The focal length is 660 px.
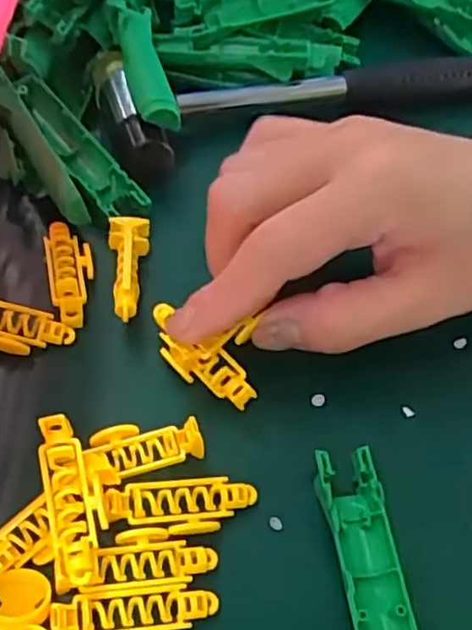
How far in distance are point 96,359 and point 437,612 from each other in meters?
0.146

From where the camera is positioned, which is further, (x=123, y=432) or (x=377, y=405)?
(x=377, y=405)

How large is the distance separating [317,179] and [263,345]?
0.182 ft

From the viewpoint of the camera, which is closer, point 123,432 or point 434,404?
point 123,432

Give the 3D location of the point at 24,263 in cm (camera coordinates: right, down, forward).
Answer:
(-9.9, -2.4, 30.9)

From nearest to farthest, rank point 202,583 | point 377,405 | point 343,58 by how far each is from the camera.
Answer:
point 202,583 < point 377,405 < point 343,58

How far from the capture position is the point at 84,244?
25.9cm

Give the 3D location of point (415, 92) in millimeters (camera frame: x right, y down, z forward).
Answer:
(81, -100, 330)

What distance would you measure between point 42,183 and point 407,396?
16.2 cm

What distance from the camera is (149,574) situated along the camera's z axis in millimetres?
190

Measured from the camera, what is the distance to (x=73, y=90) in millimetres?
311

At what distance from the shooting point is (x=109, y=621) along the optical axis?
18.0cm

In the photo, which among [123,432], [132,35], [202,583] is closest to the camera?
[202,583]

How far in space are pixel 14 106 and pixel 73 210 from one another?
0.184 ft

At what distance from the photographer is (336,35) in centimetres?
34.9

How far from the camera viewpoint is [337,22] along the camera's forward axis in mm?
360

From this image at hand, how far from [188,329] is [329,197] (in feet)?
0.194

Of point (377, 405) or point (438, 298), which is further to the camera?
point (377, 405)

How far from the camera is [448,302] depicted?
0.733ft

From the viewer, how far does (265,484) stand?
0.217 metres

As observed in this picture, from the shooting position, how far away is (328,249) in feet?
0.687

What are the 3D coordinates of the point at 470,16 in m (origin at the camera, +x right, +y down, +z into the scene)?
(0.113, -0.142, 0.357)

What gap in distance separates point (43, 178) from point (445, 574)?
0.208 meters
